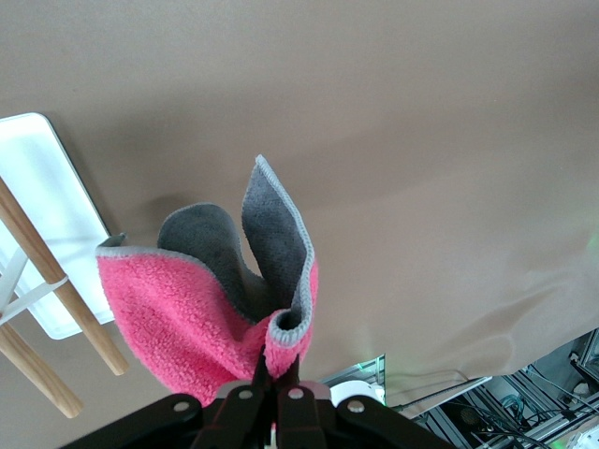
> How far away does the towel located at (179, 313) sit from the point where this was shot in mm? Number only.
170
> how about the rods located at (65, 289), is it farther than 600 millimetres from the camera
nope
> Check: the spot at (437, 67) nearer than 800 millimetres to camera?
yep
> Compute the depth of the spot at (234, 394) in camera coordinates. Answer in mm. Number only.
117
> Guess how far the spot at (71, 27) is from the lens. Answer in mm. Number only.
306
